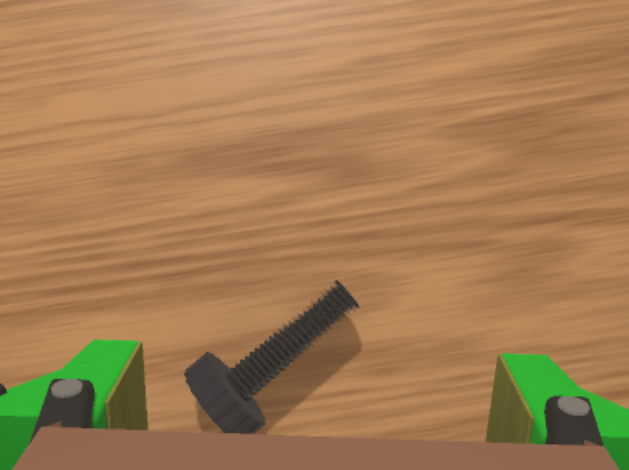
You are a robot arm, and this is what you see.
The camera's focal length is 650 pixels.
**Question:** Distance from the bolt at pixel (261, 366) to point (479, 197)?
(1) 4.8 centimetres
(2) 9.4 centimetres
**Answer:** 2

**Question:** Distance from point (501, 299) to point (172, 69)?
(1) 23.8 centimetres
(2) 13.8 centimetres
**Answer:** 2

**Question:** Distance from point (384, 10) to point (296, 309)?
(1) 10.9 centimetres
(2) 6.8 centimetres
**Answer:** 1

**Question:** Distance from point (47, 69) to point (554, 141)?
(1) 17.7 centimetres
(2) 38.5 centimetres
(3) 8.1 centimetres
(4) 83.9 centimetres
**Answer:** 1

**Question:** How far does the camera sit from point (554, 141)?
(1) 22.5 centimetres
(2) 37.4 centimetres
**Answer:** 1

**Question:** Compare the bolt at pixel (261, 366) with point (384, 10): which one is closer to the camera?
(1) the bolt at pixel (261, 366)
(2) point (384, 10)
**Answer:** 1

